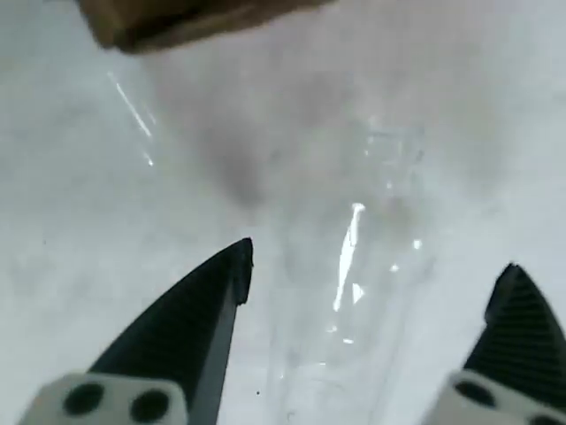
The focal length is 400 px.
**What is the depth separation between the point at (x=10, y=42) and the point at (x=440, y=328), the farther of the two? (in m) Return JSON.**
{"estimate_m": 0.035}

**What's the range from the camera to the point at (x=441, y=79)? (in m) Return JSON.**
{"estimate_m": 0.116}

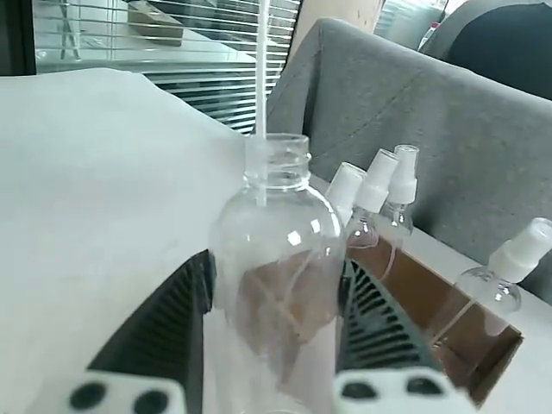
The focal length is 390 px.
**What's the range from the camera to the point at (x=42, y=117)? (in m) Return JSON.**
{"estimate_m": 0.520}

